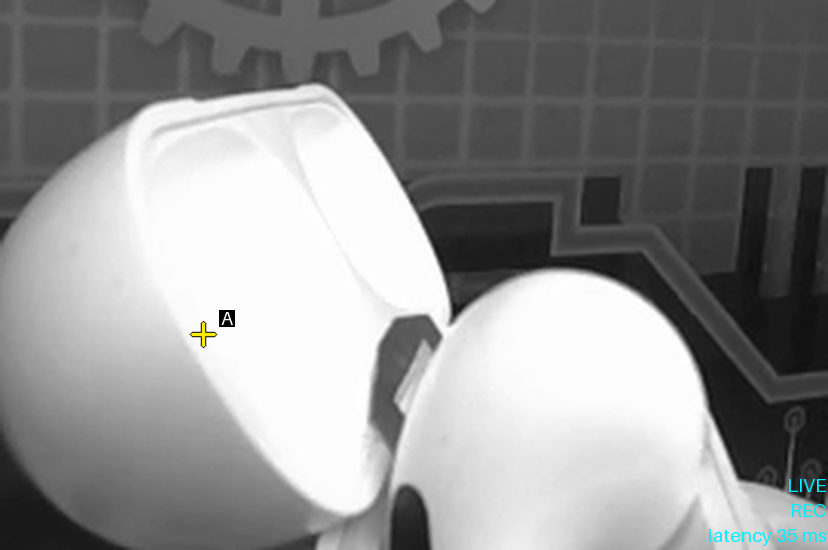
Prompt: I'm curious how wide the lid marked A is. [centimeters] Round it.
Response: roughly 2 cm

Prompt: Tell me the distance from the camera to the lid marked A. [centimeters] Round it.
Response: roughly 6 cm

